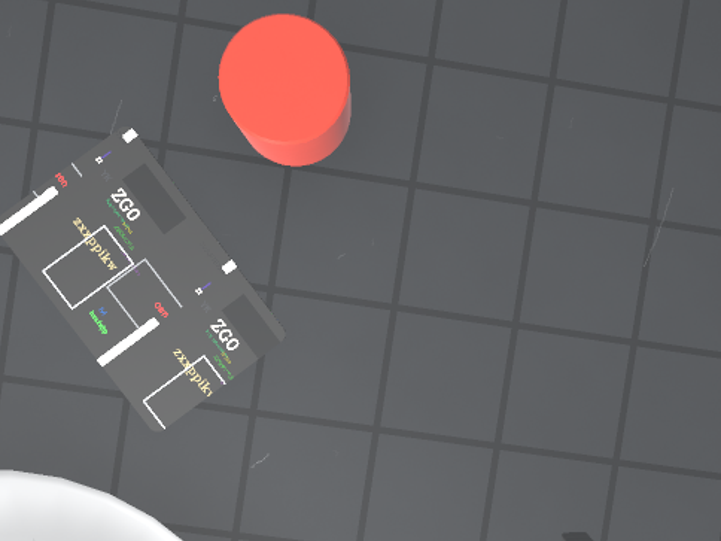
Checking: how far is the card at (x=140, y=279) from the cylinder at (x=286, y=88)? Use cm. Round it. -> 8
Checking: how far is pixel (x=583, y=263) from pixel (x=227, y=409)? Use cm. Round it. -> 13
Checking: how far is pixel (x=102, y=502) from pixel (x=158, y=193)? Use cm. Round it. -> 10
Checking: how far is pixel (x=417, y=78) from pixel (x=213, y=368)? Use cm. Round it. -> 12
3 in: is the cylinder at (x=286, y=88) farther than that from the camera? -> yes
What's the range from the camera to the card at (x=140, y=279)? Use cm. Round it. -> 18
